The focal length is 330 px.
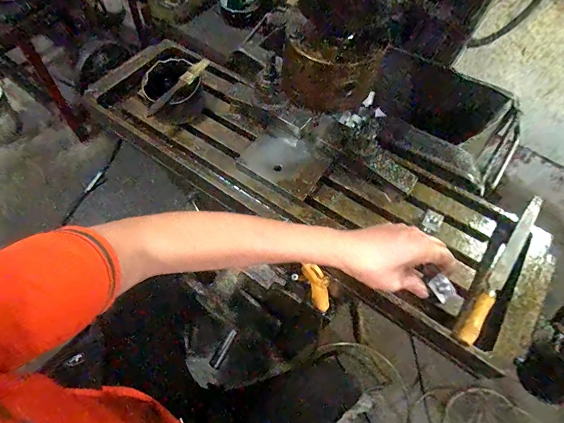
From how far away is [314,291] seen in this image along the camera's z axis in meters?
0.554

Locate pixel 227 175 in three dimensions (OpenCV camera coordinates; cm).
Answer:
(-9.6, -6.3, 55.7)

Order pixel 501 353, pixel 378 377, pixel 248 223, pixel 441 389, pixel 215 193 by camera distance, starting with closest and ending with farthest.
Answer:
pixel 248 223, pixel 501 353, pixel 215 193, pixel 378 377, pixel 441 389

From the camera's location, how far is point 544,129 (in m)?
1.485

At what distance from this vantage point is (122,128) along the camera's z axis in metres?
0.541

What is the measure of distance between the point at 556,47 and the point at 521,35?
12.0cm

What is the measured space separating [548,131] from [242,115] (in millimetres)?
1461

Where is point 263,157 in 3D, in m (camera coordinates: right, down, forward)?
(-0.034, -0.091, 0.548)

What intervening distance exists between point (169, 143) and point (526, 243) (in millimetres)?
581

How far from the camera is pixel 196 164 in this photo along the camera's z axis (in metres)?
0.559

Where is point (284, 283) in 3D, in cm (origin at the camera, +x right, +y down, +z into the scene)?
(0.2, 13.9, 64.4)

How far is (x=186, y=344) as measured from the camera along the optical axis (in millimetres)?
605

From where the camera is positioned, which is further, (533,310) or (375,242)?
(533,310)

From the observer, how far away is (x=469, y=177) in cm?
57.5

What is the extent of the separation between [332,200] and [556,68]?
4.395 ft

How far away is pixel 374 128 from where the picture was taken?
0.532 m

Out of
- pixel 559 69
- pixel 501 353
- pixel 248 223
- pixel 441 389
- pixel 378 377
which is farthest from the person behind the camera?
pixel 559 69

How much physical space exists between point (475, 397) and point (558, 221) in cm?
97.8

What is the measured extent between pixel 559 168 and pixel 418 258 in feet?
5.293

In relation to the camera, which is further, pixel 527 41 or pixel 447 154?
pixel 527 41

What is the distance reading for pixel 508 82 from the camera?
4.785 feet

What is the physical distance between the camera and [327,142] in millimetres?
543

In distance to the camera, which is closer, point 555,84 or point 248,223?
point 248,223
